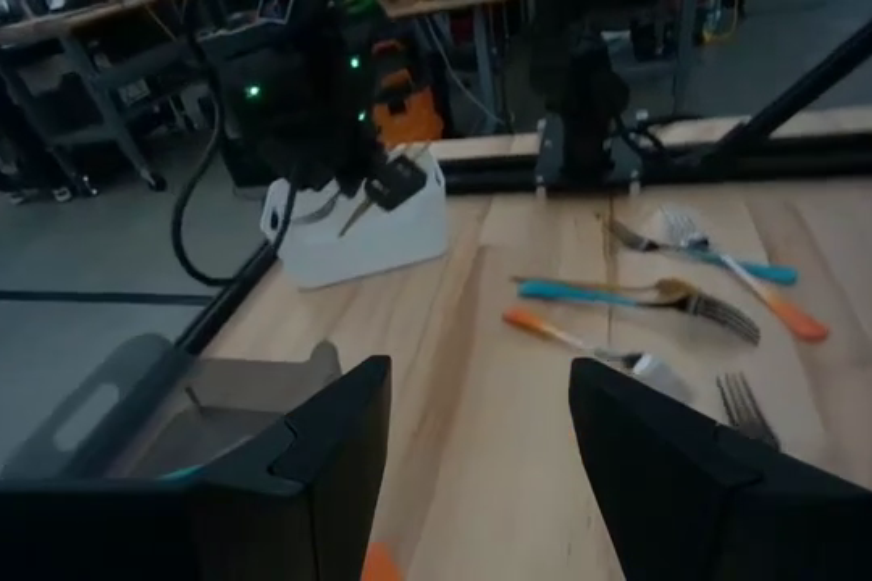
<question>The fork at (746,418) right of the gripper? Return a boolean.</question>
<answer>True</answer>
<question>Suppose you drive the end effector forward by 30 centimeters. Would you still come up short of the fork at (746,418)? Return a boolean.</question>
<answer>False</answer>
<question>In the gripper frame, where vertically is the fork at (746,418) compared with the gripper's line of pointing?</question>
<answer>Jog 14.0 centimeters down.</answer>
